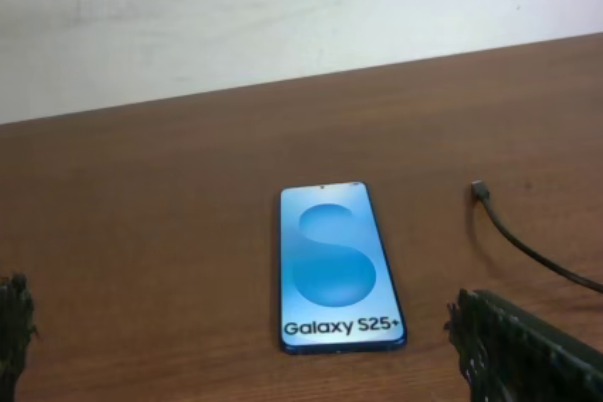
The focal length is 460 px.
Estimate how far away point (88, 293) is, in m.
0.335
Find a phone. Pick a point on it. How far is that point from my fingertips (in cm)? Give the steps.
Where the fingertips would meet: pixel (246, 310), depth ≈ 9.5 cm
Phone: pixel (342, 317), depth ≈ 28.6 cm
Forward = object depth - fingertip depth = 28.6 - 9.5 = 19.1 cm
Right of the fingertips ≈ 5.8 cm
Down from the fingertips ≈ 7.2 cm
Distance = sqrt(forward^2 + right^2 + down^2) = sqrt(19.1^2 + 5.8^2 + 7.2^2) = 21.2 cm
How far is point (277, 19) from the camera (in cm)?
57.9
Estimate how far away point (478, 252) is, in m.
0.320
